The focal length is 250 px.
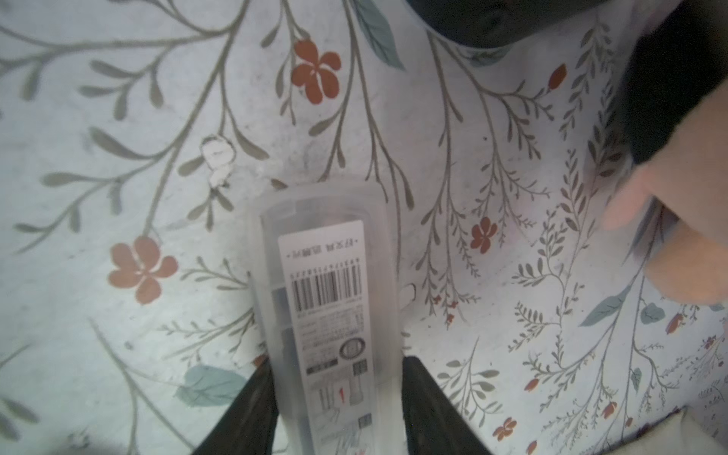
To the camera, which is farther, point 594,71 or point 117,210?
point 594,71

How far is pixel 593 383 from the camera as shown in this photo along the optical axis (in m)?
0.164

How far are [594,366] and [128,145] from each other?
0.254 meters

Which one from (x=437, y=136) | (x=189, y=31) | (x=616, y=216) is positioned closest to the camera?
(x=189, y=31)

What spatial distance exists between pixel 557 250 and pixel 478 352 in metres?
0.061

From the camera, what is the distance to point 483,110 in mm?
94

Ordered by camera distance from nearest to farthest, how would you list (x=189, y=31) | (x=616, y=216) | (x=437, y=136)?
(x=189, y=31) < (x=437, y=136) < (x=616, y=216)

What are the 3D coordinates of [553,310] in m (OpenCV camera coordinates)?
(0.109, 0.043, 0.134)

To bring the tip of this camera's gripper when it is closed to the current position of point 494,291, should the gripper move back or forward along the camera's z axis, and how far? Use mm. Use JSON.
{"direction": "forward", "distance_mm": 24}

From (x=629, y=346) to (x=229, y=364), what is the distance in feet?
0.781

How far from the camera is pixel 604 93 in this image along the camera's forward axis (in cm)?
10.7

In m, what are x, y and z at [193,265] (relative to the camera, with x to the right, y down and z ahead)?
(-0.048, 0.012, 0.080)

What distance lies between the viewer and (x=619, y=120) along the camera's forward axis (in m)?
0.113

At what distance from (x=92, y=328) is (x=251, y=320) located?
0.045 m

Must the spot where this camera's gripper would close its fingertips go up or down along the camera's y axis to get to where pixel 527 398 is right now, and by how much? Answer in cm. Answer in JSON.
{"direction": "down", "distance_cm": 4.4}

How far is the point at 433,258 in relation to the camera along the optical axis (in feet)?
0.343

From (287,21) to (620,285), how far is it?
0.678 ft

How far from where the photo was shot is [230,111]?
7.3cm

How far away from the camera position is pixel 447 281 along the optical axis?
109 millimetres

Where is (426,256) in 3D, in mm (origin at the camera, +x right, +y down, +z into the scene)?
(32, 12, 103)

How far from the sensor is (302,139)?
8.0 centimetres

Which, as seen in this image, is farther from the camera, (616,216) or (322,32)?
(616,216)

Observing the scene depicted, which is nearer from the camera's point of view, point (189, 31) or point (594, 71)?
point (189, 31)

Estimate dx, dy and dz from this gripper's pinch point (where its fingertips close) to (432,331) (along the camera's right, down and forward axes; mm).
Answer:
(38, -6, 18)

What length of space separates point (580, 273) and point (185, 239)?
18.1 cm

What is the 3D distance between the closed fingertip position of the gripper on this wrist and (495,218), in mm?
83

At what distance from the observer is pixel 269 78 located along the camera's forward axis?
0.074 m
